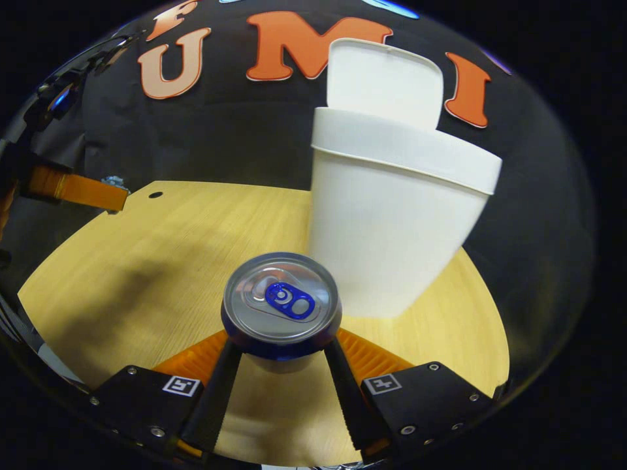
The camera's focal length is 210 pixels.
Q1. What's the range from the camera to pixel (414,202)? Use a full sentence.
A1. Measured from the camera, pixel (414,202) is 15.0 centimeters away.

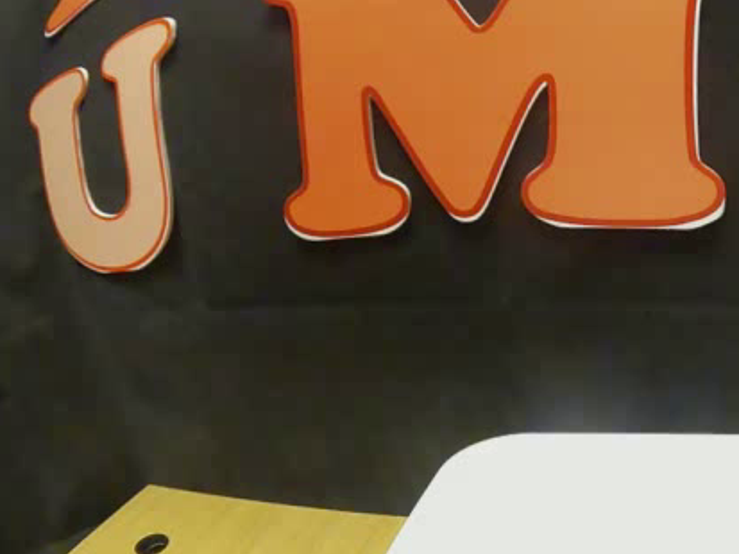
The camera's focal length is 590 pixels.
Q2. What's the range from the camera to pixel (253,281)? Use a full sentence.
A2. Measured from the camera, pixel (253,281) is 57.4 centimeters away.

